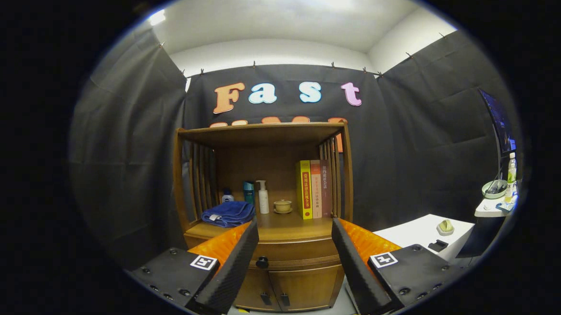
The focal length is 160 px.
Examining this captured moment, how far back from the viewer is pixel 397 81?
1064 millimetres

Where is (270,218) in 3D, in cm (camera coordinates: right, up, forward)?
(-5.0, -32.7, 67.2)

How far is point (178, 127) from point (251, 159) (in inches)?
36.78

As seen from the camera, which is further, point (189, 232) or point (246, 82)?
point (246, 82)

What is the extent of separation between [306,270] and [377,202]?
108.9cm

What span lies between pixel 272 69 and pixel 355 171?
1423 mm

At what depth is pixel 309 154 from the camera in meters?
0.852

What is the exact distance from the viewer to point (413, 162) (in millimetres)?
981

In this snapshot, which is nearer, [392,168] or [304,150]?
[304,150]

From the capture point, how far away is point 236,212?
607 mm

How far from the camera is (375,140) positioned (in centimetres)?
120.7

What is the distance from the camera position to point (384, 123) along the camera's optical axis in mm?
1218

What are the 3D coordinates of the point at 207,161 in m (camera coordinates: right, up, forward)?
(-0.384, -0.022, 0.748)

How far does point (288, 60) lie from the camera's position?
152.5 cm

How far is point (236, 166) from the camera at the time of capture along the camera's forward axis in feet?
2.779

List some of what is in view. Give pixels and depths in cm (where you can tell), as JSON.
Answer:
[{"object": "wooden cabinet", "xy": [292, 270], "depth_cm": 38.7}, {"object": "small yellowish cup", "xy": [282, 205], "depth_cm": 75.1}, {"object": "countertop", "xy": [292, 224], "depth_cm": 58.6}, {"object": "white table", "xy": [416, 233]}, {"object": "white pump bottle", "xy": [262, 197], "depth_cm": 79.4}, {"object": "small blue-capped bottle", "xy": [227, 195], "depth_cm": 77.4}]

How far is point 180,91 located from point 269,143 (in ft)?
4.236

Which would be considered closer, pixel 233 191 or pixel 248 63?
pixel 233 191
